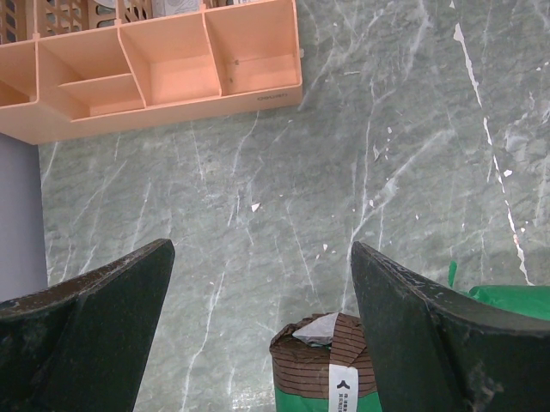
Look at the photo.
Operator: If I'm looking through this camera, how far away is the spot at pixel (203,223)? Round it.
Robot: That's 37cm.
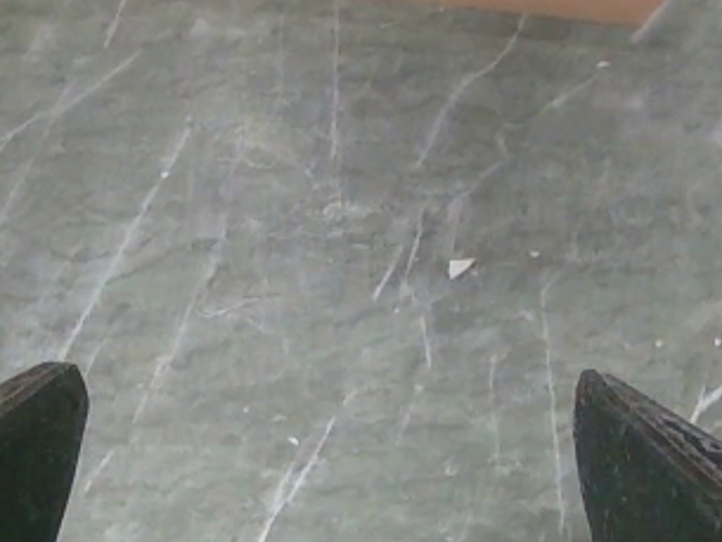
Operator: If I'm looking through this camera, how far away is the spot at pixel (446,424)? Round it.
Robot: That's 36cm.
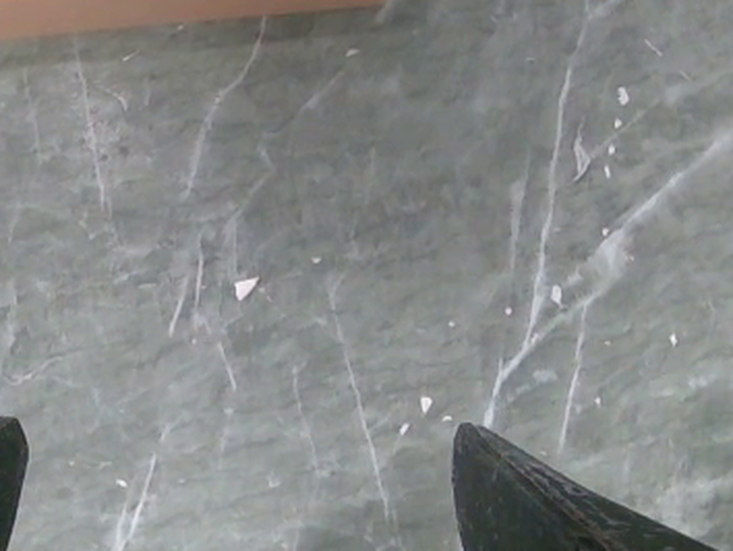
Operator: If I'm looking through this camera, how far away is the spot at pixel (282,268)? Round it.
Robot: That's 33cm.
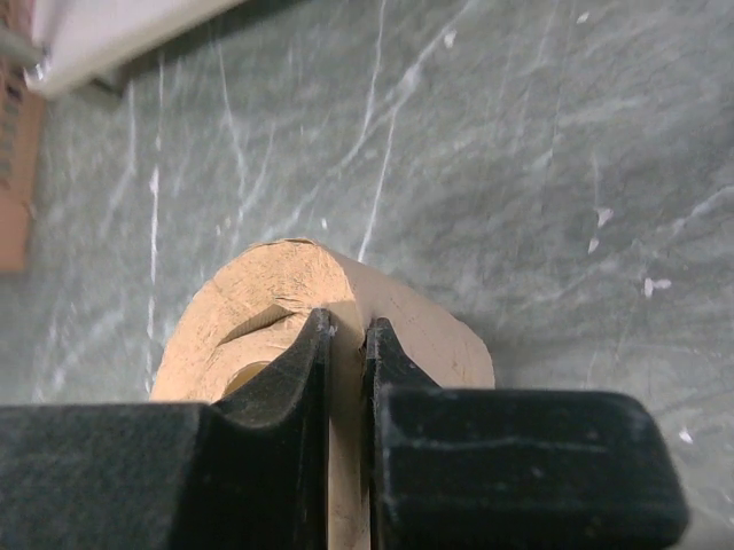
Operator: If I'm looking through this camera, how far away is the spot at pixel (368,295)? Round it.
Robot: That's 15cm.
